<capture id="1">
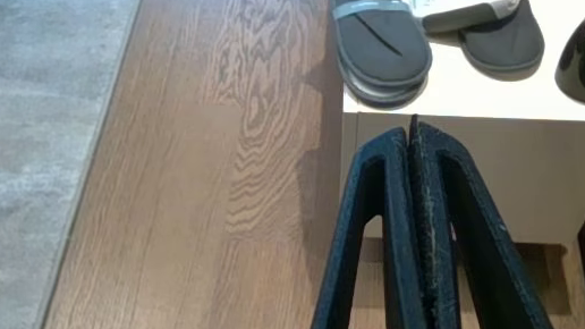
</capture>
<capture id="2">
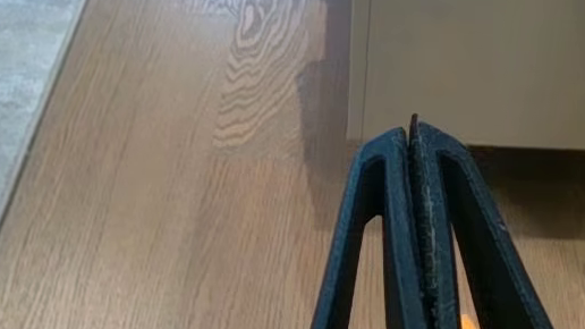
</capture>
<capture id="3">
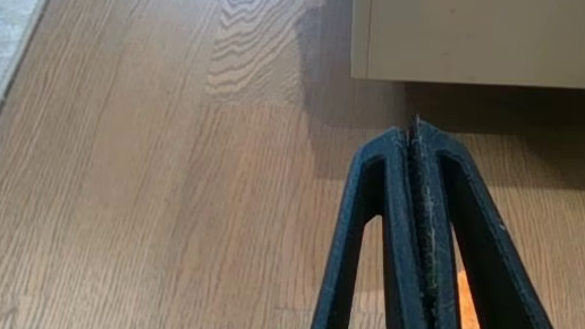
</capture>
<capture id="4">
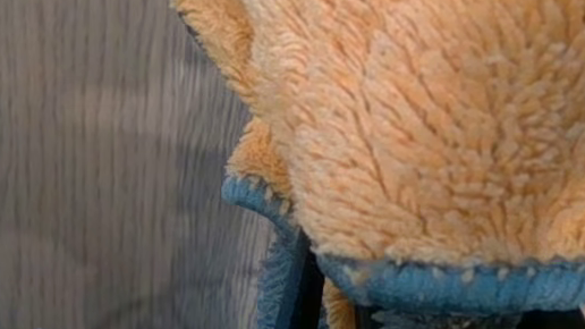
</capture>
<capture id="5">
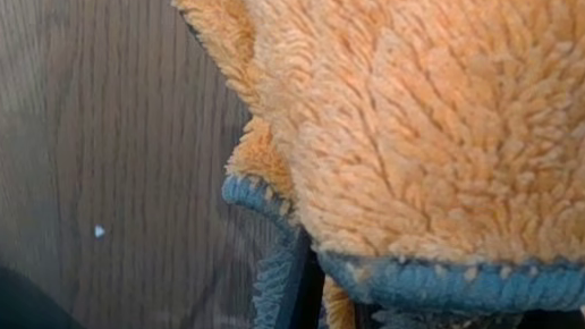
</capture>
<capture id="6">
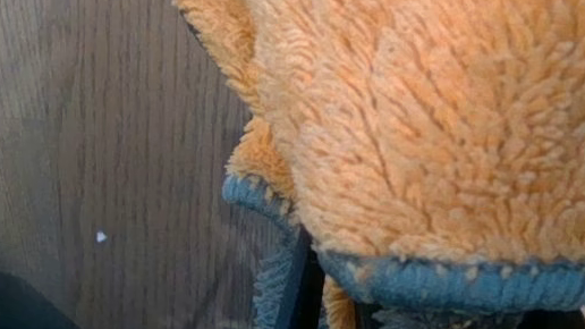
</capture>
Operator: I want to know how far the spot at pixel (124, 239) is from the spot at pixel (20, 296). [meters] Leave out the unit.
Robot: 0.10
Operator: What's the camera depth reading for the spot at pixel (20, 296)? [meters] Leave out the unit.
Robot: 0.54
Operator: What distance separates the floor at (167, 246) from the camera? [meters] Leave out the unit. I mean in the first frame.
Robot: 1.28
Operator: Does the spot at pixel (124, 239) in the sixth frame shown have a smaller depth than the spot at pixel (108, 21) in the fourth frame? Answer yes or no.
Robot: no
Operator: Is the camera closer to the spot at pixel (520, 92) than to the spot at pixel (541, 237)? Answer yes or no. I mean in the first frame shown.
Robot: yes
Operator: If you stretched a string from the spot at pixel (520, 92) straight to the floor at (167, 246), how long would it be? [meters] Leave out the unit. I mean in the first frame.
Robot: 0.66
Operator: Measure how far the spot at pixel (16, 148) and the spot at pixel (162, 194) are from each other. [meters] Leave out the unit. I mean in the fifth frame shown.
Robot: 0.10
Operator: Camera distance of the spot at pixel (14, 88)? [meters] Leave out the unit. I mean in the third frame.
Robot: 1.03
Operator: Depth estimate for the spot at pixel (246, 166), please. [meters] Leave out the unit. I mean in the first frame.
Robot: 1.38
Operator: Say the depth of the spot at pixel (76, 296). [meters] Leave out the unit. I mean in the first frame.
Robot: 1.23
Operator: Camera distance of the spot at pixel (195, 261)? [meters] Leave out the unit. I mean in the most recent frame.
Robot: 0.51
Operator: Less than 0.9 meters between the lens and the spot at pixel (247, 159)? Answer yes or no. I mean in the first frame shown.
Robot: no
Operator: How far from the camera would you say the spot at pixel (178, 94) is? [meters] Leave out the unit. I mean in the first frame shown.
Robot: 1.50
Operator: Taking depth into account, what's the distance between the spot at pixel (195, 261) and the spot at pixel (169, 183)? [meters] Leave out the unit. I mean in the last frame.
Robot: 0.06
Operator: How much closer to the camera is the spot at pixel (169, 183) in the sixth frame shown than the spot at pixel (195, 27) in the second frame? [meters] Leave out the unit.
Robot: 0.78
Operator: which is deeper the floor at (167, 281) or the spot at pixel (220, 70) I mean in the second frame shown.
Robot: spot at pixel (220, 70)
